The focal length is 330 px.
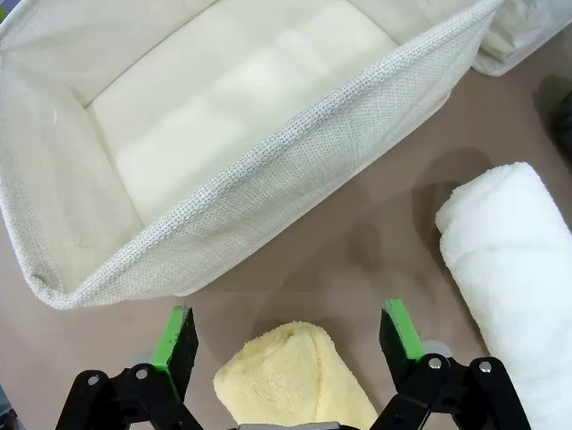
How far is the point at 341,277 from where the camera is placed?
0.24 meters

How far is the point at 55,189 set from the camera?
17.4 cm

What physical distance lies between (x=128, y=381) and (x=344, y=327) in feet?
0.57

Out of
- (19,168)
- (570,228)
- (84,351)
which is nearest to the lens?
(19,168)

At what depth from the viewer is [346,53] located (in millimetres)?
247

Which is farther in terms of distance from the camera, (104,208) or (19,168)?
(104,208)

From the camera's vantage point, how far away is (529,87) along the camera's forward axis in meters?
0.23

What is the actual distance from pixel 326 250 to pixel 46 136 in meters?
0.22

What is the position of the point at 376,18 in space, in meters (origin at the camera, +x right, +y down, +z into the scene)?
(0.076, -0.164, 0.239)

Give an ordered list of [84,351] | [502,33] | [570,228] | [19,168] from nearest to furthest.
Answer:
[19,168], [502,33], [570,228], [84,351]

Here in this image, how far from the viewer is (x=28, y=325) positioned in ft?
0.88

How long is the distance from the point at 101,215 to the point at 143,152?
73 millimetres

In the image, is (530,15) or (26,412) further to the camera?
(26,412)

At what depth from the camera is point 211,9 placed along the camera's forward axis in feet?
0.87

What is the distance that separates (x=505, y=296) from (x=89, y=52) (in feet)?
1.19

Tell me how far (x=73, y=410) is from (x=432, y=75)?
0.612 feet

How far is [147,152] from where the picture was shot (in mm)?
258

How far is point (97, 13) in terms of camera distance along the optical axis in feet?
0.67

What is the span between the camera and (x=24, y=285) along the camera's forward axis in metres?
0.27

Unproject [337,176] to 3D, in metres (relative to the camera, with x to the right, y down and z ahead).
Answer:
(0.031, -0.023, 0.197)

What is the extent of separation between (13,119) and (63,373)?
0.25 metres

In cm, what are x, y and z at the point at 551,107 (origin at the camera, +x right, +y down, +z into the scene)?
(24.6, -10.0, 22.6)

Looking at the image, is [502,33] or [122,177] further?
[122,177]
